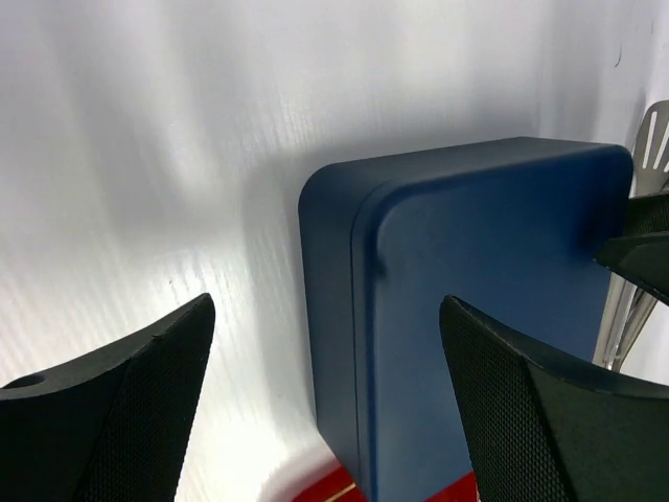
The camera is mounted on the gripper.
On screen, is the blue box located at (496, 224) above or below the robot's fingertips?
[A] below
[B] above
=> [B] above
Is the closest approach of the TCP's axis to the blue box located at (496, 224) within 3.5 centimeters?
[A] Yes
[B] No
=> [B] No
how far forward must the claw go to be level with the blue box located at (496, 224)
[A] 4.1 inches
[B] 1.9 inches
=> [B] 1.9 inches
